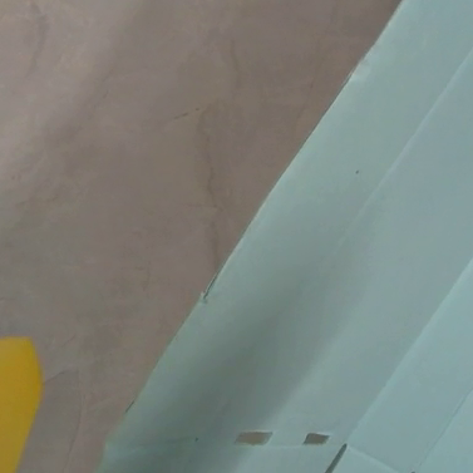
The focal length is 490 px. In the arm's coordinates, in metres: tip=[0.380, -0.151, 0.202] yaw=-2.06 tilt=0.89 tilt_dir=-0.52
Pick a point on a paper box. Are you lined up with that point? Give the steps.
Paper box: at (341, 351)
Spot straight below the gripper: (264, 377)
Gap right in the picture ≈ 0.028 m
Gap up in the picture ≈ 0.009 m
Picture right, in the arm's axes = (cos(yaw), sin(yaw)) = (cos(-2.06), sin(-2.06)) = (-0.470, -0.883)
Picture up, in the arm's axes = (-sin(yaw), cos(yaw)) = (0.883, -0.470)
Move = gap right × picture right + gap up × picture up = 0.028 × (-0.470, -0.883) + 0.009 × (0.883, -0.470) = (-0.005, -0.029) m
New position = tip + move = (0.380, -0.151) + (-0.005, -0.029) = (0.375, -0.180) m
Distance to move = √((-0.005)² + (-0.029)²) = 0.029 m
Lined up (within 0.02 m)? 0.029 ≥ 0.02, so no
